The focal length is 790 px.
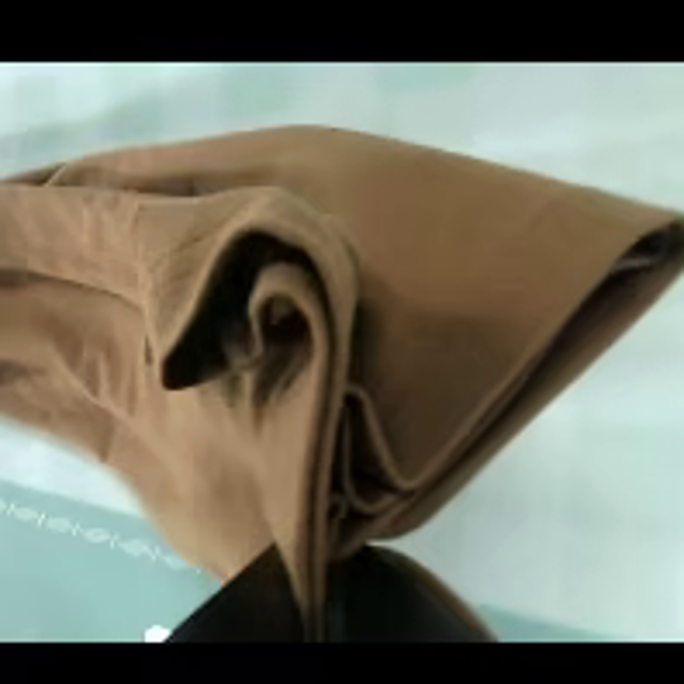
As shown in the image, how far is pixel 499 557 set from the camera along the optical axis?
30.9 cm

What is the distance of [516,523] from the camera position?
30.3 cm

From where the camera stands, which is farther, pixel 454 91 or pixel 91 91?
pixel 91 91

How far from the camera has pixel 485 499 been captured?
0.310 m

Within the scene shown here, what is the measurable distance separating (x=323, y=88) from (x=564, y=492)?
0.179m

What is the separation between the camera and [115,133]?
0.389 m

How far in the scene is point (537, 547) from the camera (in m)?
0.300

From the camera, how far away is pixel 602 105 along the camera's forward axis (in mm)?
257

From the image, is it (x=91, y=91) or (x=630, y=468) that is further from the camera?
(x=91, y=91)

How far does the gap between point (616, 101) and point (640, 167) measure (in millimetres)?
21

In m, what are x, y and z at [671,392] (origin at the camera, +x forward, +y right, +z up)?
(0.263, 0.107, -0.017)

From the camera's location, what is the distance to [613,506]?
281 mm

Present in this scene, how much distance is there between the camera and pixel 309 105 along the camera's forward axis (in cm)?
32.1

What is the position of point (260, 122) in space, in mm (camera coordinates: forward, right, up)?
(337, -34, 92)

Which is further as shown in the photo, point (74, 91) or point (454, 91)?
point (74, 91)

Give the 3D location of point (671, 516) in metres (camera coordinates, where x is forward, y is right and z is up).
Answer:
(0.270, 0.111, -0.059)

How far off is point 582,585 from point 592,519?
0.026 metres

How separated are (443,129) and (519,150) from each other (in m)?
0.030

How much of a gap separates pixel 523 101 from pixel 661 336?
89mm

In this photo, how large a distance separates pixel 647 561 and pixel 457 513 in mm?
73

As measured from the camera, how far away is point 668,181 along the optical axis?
25.1 cm
